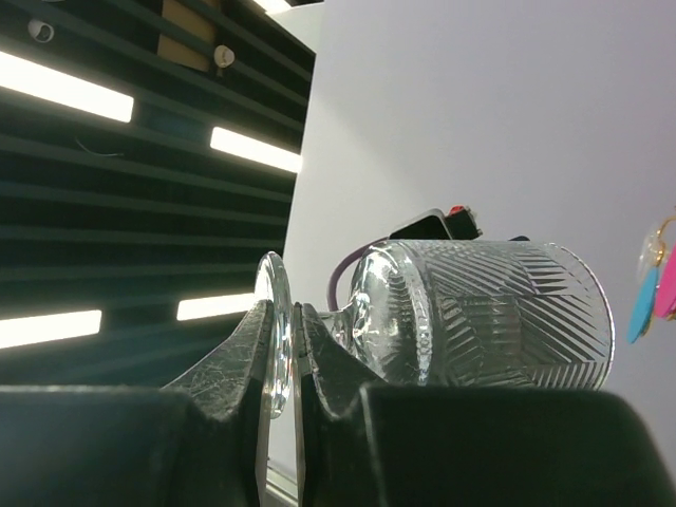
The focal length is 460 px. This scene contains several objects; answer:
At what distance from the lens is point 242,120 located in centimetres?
249.2

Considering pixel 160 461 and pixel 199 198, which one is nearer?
pixel 160 461

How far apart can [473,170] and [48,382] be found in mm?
1947

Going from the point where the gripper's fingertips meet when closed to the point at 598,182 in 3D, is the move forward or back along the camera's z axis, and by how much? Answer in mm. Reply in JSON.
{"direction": "forward", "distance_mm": 541}

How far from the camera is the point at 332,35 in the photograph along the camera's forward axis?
870 mm

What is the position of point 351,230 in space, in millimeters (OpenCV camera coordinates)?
(22, -42, 862)

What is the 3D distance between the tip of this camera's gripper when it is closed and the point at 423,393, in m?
0.12

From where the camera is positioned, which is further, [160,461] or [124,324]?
[124,324]

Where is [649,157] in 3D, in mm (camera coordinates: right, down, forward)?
(421, -130, 663)

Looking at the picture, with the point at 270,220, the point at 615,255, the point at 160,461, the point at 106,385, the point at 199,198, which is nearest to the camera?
the point at 160,461

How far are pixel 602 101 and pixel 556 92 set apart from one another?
6.2cm

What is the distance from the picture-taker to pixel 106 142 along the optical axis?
183.0cm

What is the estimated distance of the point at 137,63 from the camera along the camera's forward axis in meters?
1.88

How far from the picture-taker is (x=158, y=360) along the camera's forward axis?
237.3 centimetres

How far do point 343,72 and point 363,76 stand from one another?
0.142 feet

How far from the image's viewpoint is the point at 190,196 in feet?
7.54

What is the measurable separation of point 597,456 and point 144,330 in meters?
2.45

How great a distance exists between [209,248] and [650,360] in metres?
2.17

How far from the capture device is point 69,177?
173.4cm

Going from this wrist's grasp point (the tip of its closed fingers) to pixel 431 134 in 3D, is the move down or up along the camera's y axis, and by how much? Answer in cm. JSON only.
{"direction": "up", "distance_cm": 21.9}

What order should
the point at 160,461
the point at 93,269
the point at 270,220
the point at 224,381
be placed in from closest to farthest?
the point at 160,461 < the point at 224,381 < the point at 93,269 < the point at 270,220

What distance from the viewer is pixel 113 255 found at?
1985 mm

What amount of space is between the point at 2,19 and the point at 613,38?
5.819ft

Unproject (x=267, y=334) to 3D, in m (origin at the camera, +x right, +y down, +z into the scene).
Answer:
(-0.018, 0.020, 0.115)

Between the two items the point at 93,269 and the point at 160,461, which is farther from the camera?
the point at 93,269

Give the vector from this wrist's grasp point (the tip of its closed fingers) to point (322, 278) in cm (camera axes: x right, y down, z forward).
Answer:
(-1.3, 3.0, 74.2)

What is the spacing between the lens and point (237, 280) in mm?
2762
